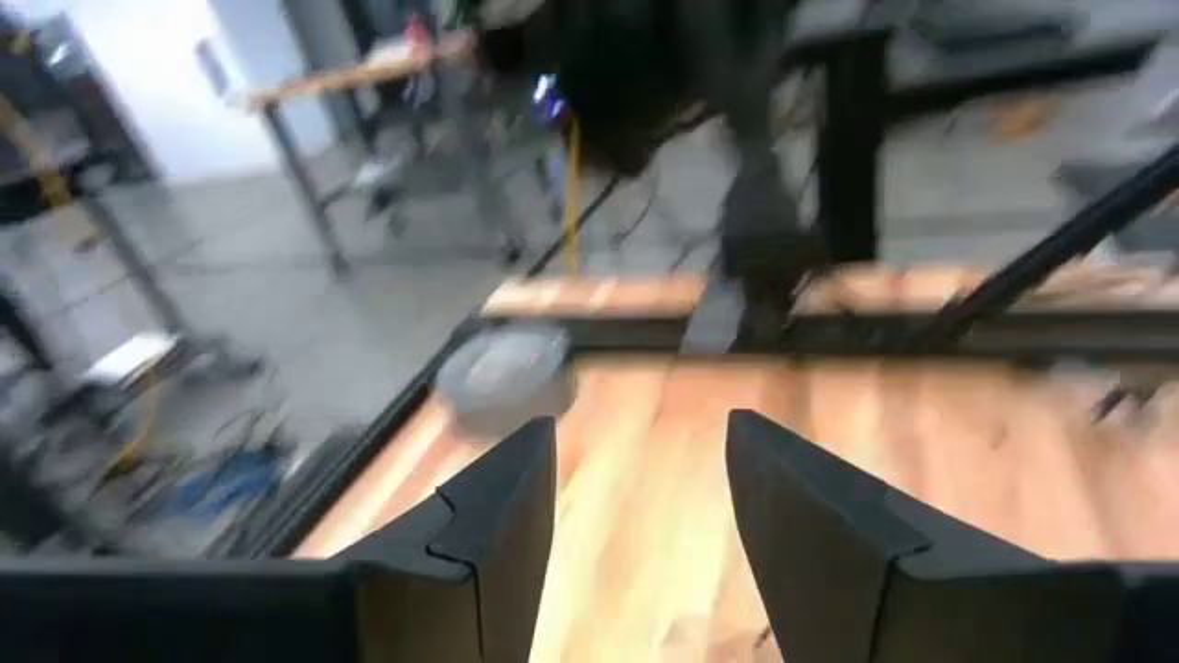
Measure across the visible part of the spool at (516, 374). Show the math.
Physical size ≈ 12.6 cm
Edges: (448, 401), (570, 354)
Apparent size = sqrt((570 - 448)^2 + (401 - 354)^2) = 131 px
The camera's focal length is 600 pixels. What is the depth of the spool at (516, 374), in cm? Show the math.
Depth = focal length * physical size / apparent size = 600 * 12.6 / 131 = 57.7 cm
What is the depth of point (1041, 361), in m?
0.486
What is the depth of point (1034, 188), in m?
2.357
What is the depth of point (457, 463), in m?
0.564
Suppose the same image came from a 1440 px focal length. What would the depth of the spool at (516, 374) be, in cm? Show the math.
Depth = focal length * physical size / apparent size = 1440 * 12.6 / 131 = 138.5 cm
